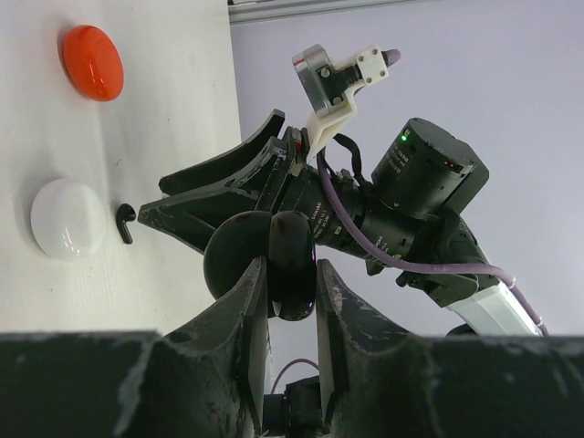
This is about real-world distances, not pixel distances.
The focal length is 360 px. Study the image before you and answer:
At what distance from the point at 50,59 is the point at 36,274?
0.429 ft

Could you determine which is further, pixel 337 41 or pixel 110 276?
pixel 337 41

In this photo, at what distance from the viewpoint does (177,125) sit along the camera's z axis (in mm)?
416

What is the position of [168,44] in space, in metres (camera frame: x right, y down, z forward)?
(-0.150, -0.202, 0.408)

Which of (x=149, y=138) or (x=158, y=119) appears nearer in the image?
(x=149, y=138)

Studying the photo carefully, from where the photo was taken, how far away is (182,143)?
16.71 inches

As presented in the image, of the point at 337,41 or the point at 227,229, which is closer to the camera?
the point at 227,229

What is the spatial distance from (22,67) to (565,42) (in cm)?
97.5

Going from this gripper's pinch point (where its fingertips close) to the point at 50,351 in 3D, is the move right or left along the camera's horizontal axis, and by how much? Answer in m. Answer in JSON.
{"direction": "left", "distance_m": 0.021}

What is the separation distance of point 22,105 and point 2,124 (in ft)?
0.07

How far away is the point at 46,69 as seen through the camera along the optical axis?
0.699 feet

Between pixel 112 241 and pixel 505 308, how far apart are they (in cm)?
33.5

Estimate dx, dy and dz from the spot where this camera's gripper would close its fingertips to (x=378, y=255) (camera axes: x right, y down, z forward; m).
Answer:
(0.061, 0.008, 0.110)

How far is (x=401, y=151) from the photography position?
0.809 feet

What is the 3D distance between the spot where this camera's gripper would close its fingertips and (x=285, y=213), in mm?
22

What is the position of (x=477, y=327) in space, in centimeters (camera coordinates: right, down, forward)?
(16.9, 10.2, 33.2)

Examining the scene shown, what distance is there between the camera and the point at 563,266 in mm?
812

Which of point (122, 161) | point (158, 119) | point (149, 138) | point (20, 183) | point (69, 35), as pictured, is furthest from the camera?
point (158, 119)

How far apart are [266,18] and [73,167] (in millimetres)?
718

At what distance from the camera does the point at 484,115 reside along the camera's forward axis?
793 mm

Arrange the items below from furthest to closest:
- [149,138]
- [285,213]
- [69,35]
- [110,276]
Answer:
[149,138] → [110,276] → [69,35] → [285,213]

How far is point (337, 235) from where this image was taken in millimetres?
274

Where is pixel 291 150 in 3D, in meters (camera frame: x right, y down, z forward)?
(-0.004, -0.044, 0.232)

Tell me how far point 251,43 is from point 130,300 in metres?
0.71

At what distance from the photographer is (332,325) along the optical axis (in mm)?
83

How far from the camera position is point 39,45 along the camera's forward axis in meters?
0.21

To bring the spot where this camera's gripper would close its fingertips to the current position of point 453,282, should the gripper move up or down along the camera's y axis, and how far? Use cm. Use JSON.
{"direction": "down", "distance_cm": 3.3}
